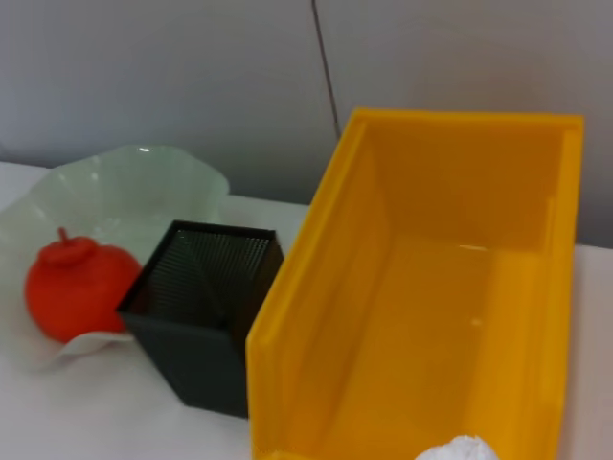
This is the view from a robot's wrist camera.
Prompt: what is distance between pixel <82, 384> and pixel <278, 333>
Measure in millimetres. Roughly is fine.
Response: 215

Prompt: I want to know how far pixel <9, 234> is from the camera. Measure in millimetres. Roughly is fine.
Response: 488

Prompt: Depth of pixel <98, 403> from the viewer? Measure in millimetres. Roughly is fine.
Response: 411

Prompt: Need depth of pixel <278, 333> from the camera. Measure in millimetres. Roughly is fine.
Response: 284

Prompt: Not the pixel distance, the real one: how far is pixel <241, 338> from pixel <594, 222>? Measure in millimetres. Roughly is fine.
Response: 338

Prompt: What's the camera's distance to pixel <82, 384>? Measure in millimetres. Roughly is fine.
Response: 425

